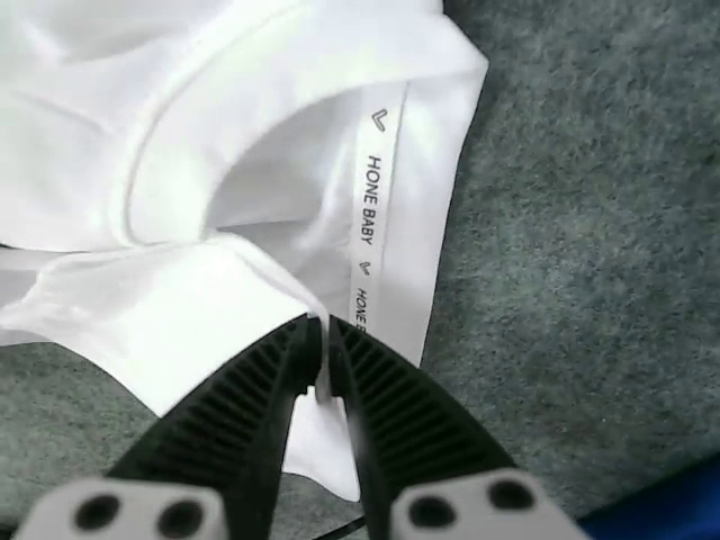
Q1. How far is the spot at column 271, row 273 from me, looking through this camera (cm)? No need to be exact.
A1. The spot at column 271, row 273 sits about 16 cm away.

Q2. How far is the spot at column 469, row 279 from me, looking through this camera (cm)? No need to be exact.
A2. The spot at column 469, row 279 sits about 16 cm away.

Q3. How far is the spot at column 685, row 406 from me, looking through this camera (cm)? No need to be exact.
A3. The spot at column 685, row 406 sits about 18 cm away.

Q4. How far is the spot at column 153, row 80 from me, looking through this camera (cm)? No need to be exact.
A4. The spot at column 153, row 80 sits about 14 cm away.

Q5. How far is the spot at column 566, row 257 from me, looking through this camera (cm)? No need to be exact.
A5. The spot at column 566, row 257 sits about 15 cm away.

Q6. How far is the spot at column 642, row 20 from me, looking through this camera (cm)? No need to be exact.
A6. The spot at column 642, row 20 sits about 12 cm away.

